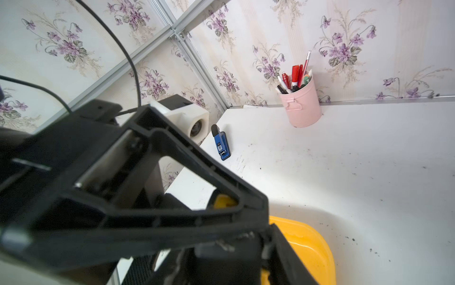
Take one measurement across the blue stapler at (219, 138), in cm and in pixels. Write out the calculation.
True size ~ 13.8 cm
Opposite edges: (215, 124), (226, 158)
Apparent size = sqrt((226 - 215)**2 + (158 - 124)**2) = 36 px
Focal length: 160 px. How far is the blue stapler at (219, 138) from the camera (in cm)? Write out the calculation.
Distance = focal length * true size / apparent size = 160 * 13.8 / 36 = 61.3 cm
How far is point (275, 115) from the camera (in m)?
0.57
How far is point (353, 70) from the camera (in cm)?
41.2
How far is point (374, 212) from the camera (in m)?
0.27
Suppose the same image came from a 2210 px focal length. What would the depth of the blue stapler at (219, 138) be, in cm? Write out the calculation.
Distance = focal length * true size / apparent size = 2210 * 13.8 / 36 = 847.2 cm
